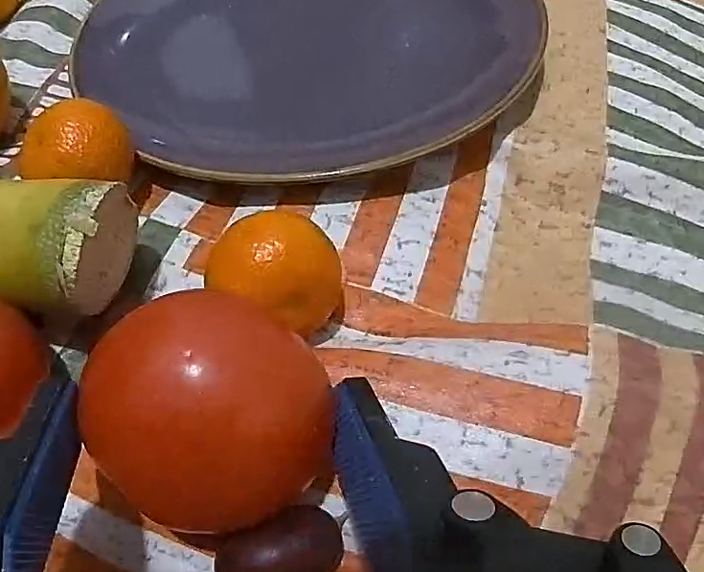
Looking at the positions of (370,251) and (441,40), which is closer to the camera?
(370,251)

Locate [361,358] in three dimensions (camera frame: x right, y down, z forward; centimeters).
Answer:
(0.3, 1.8, 14.4)

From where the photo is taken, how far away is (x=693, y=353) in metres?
0.143

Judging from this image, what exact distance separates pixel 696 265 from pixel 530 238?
6.3cm

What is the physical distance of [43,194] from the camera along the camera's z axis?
0.125 m

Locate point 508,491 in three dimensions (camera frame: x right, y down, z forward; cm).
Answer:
(3.8, 4.6, 12.7)

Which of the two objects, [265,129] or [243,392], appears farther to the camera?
[265,129]

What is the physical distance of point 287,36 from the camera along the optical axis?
21.9 centimetres

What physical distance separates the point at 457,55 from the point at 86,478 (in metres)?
0.183

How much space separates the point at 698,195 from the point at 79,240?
0.647ft

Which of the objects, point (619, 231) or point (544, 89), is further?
point (544, 89)

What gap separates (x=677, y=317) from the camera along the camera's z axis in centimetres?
16.1

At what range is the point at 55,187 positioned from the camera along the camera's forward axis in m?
0.127

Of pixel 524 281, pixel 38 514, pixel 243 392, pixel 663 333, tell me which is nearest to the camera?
pixel 38 514

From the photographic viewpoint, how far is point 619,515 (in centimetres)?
12.6

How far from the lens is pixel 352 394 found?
0.361ft

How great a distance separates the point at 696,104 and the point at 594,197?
8.9 cm

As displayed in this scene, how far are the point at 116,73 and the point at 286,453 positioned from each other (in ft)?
0.570

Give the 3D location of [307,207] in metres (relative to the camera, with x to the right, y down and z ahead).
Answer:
(-0.013, -0.023, 0.177)

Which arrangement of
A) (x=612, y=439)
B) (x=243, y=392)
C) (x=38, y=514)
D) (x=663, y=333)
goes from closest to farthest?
(x=38, y=514), (x=243, y=392), (x=612, y=439), (x=663, y=333)

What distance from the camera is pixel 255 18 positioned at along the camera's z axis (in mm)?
226

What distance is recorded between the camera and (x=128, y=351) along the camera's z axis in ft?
0.333
